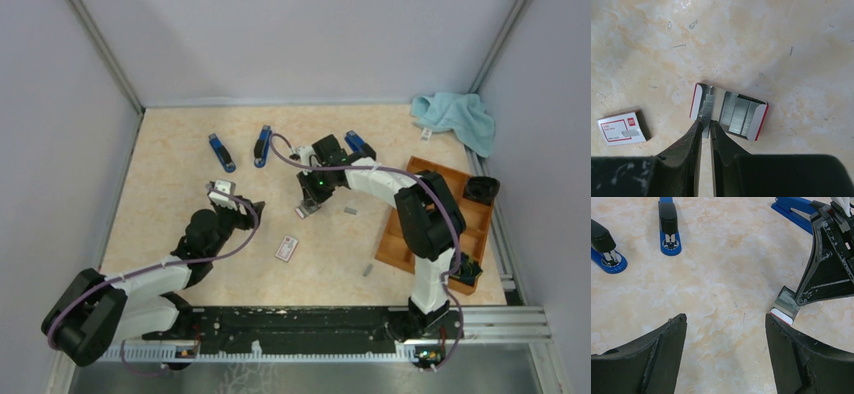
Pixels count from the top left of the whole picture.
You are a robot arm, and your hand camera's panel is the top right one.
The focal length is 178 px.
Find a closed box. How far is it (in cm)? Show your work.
Pixel: (623, 128)
Opposite edges: (620, 113), (627, 144)
Size in the image = √((627 − 620)² + (144 − 113)²) = 32 px
True size ≈ 4.0 cm
Distance = focal length × true size ÷ size in the image = 178 × 4.0 ÷ 32 = 22.2 cm
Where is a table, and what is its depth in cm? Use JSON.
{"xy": [792, 49], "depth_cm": 14.7}
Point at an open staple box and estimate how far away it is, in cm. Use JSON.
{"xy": [761, 123], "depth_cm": 16.7}
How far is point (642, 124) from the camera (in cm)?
21.4
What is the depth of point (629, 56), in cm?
20.0
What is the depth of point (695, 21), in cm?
16.6
